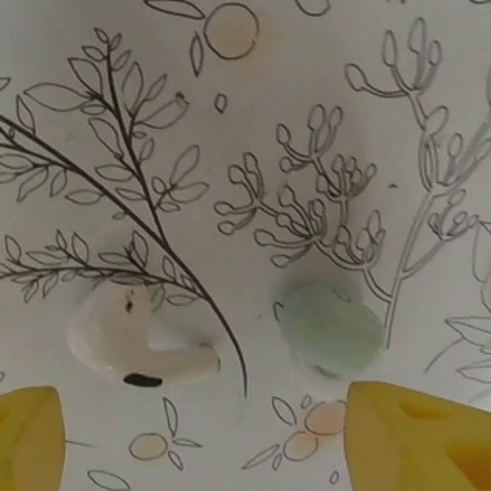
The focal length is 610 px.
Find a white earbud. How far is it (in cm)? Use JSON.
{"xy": [107, 330], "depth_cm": 10.5}
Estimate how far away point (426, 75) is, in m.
0.108
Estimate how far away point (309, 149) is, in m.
0.109
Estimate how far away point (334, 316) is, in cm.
11.3
